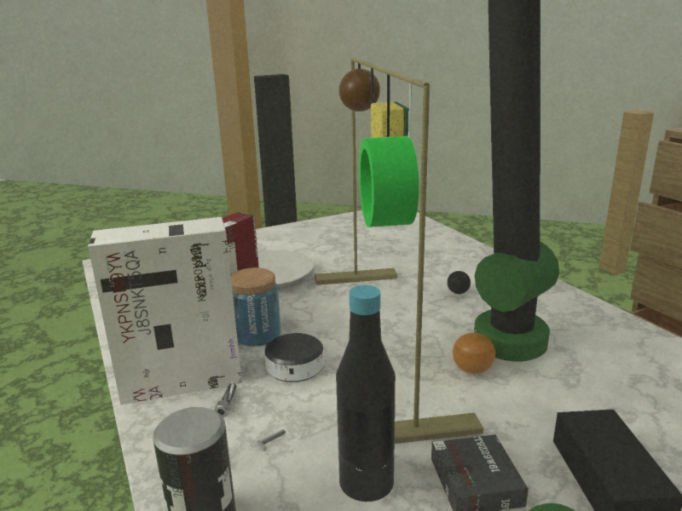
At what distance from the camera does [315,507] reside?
1.958 feet

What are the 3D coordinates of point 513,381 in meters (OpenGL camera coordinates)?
(0.239, -0.176, -0.793)

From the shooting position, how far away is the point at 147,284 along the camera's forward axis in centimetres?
71.5

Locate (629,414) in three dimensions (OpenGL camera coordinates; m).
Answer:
(0.365, -0.201, -0.723)

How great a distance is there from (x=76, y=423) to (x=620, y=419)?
1.57 metres

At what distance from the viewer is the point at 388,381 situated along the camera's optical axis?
558 mm

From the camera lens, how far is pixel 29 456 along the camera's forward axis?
1.58m

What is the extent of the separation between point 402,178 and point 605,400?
16.60 inches

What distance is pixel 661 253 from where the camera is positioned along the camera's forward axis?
1.49m

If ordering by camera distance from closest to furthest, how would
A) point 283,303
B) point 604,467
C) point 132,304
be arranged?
point 604,467, point 132,304, point 283,303

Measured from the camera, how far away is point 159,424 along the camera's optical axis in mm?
537

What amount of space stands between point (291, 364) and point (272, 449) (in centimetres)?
13.6

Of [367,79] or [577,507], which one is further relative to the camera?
[367,79]

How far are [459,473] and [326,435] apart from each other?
173 mm

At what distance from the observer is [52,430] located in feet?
5.53

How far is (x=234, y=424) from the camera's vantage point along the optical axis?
72.3cm

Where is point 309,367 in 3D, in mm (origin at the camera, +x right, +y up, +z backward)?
(-44, -157, -800)

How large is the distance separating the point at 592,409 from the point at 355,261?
0.51m

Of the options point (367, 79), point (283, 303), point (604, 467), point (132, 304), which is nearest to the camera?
point (604, 467)

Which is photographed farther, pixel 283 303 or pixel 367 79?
pixel 283 303

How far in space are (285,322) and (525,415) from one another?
1.369 feet

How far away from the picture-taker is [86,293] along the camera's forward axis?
2.55m
